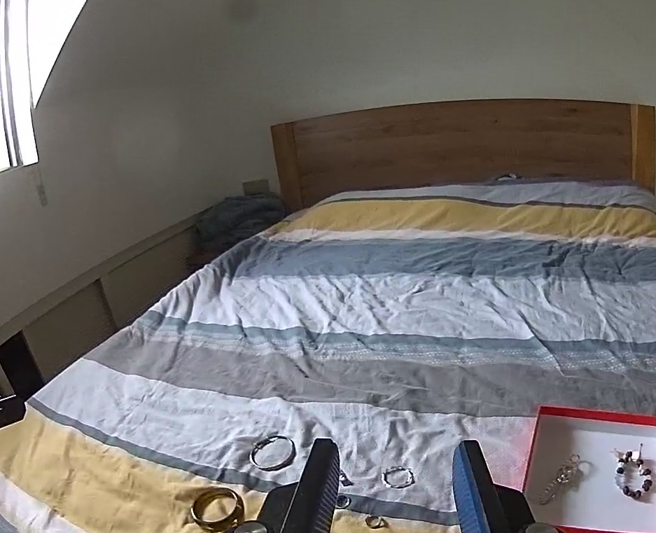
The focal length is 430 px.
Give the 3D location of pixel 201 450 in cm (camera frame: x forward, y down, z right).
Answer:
(64.0, 28.9, -21.7)

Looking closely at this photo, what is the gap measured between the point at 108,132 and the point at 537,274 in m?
1.837

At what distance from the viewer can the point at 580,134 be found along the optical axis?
1.641 metres

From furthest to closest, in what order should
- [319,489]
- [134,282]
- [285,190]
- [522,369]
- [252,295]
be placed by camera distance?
[285,190]
[134,282]
[252,295]
[522,369]
[319,489]

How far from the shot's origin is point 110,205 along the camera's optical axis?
179.2 centimetres

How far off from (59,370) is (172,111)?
4.494 ft

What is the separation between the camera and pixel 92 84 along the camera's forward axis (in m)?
1.621

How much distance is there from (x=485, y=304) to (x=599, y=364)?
0.339 m

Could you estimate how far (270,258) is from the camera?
62.03 inches

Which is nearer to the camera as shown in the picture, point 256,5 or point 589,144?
point 589,144

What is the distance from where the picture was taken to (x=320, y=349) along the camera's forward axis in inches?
35.09

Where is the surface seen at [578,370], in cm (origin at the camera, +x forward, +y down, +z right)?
(64.7, 17.2, 43.6)

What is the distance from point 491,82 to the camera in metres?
1.773

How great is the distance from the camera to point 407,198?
1.729 meters

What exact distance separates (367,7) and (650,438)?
2101 millimetres

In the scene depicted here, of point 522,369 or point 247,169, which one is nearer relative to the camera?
point 522,369

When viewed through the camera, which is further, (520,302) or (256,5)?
(256,5)

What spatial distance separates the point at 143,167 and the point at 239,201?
59.1 centimetres

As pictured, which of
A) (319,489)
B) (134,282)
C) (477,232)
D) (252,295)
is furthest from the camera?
(134,282)

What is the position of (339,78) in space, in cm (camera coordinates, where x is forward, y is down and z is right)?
(203.6, -95.4, 2.6)

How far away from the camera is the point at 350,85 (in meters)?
2.030

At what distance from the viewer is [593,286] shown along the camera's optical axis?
0.961 meters

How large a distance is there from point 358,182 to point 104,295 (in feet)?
4.330
